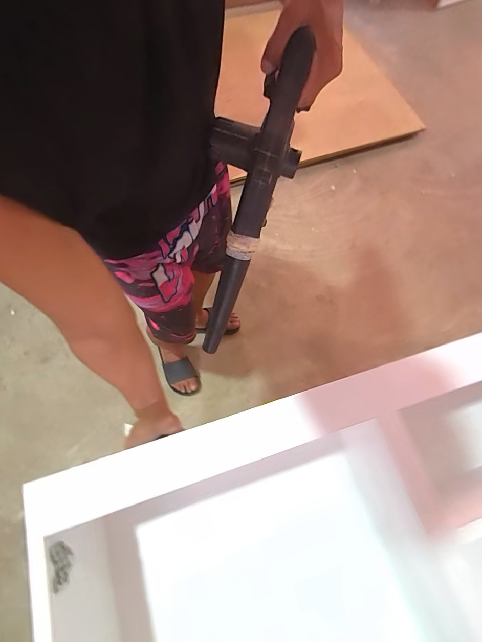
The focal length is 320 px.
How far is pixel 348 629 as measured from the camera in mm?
583

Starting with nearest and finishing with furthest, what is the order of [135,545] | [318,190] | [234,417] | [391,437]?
[391,437], [234,417], [135,545], [318,190]

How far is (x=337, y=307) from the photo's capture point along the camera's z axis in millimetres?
1374

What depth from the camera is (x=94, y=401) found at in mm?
1163

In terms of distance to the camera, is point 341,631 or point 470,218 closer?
point 341,631

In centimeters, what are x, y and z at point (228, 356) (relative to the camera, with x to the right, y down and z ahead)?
(-4.9, 13.6, 122.5)

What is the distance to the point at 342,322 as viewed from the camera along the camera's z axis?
4.435 ft

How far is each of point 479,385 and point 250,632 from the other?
2.661ft

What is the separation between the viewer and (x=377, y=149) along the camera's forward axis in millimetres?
1627

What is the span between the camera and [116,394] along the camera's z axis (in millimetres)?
1173

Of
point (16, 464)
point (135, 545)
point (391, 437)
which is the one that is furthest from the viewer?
point (16, 464)

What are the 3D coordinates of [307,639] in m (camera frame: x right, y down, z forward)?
(0.123, 0.592, 0.587)

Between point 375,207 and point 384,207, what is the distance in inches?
1.58

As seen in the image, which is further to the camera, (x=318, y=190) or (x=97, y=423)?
(x=318, y=190)

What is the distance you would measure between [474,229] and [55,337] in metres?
1.963

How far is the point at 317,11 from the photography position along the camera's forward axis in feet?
1.071

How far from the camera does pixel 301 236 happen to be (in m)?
1.469

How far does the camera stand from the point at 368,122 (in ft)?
5.445

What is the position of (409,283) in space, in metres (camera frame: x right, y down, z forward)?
(0.766, -0.171, 1.437)

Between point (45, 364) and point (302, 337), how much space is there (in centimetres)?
100.3

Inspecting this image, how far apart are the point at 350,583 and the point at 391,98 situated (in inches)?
82.38

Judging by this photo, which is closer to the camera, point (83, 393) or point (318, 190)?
point (83, 393)

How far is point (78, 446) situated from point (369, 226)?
1.537 metres
